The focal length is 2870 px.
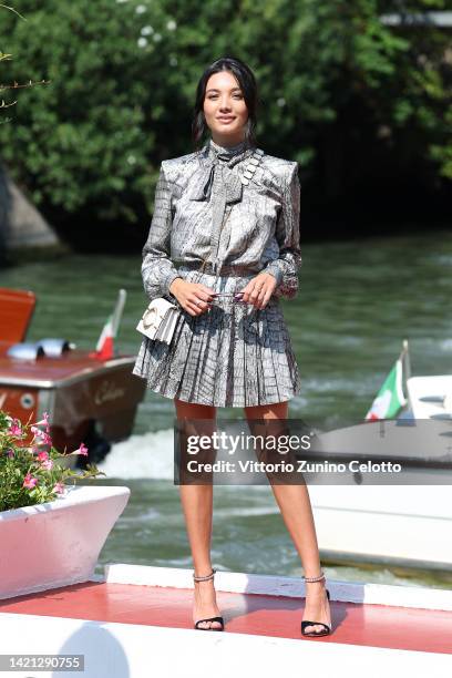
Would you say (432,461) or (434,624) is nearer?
(434,624)

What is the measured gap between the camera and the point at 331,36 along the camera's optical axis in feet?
188

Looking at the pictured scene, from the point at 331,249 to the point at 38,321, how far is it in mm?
19082

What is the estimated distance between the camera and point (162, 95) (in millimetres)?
51118

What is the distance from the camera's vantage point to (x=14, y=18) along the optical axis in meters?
47.7

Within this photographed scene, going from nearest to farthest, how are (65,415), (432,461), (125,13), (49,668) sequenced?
(49,668)
(432,461)
(65,415)
(125,13)

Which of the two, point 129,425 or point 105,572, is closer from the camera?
point 105,572

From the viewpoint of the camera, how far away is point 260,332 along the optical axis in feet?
26.8

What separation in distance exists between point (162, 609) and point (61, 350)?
11.4 meters

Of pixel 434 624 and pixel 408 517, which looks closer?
pixel 434 624

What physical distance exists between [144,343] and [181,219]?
0.38 m

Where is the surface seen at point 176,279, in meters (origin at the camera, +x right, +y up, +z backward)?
(-0.14, 0.17, -8.15)

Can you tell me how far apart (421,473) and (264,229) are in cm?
548

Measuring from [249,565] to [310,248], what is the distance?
37017mm

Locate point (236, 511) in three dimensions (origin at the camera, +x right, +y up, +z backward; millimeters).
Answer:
(69, -1123, -18672)

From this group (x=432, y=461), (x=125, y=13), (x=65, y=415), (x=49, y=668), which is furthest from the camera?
(x=125, y=13)

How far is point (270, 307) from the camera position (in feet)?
27.2

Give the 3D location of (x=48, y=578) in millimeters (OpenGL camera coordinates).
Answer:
(-559, -754, -9012)

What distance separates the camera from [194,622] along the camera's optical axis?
8234 millimetres

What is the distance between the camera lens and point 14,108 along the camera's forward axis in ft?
163

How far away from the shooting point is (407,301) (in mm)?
38929

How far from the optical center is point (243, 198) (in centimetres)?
821

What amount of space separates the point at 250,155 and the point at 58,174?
4004 cm
